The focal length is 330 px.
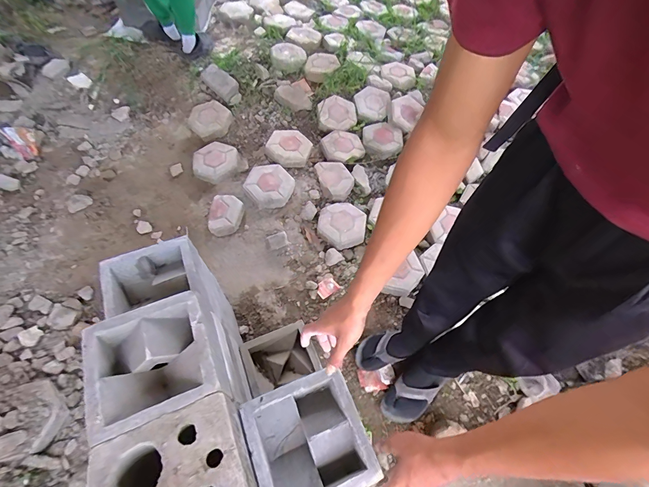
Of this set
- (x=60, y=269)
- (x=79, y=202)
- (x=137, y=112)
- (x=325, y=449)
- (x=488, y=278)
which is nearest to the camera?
(x=325, y=449)

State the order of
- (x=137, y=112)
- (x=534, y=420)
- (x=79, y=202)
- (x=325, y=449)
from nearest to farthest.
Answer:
(x=534, y=420)
(x=325, y=449)
(x=79, y=202)
(x=137, y=112)

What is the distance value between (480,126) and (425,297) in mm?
573

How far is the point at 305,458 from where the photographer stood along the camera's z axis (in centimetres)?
59.9

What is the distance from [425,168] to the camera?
38.2 centimetres

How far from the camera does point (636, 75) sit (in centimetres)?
23.6

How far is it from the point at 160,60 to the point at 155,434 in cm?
183.6

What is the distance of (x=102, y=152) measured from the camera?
146.6 cm

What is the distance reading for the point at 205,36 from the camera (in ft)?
6.353

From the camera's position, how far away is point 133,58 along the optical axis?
1.569m

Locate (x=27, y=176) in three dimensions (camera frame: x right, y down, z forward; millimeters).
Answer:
(-1228, -277, 1348)

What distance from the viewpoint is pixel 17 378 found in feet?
3.302

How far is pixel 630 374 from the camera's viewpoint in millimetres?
277

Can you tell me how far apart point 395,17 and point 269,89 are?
1230mm

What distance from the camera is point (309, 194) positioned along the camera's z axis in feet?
4.831

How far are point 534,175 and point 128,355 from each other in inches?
29.82

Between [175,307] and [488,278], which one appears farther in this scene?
[488,278]

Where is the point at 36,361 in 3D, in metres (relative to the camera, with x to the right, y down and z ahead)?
(-0.928, 0.381, 1.050)

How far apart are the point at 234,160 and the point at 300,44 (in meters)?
0.971

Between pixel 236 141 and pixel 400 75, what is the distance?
1.056 meters

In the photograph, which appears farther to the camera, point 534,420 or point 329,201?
point 329,201

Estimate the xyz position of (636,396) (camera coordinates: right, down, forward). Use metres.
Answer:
(0.244, 0.120, 0.255)

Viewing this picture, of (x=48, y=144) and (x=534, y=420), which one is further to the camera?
(x=48, y=144)
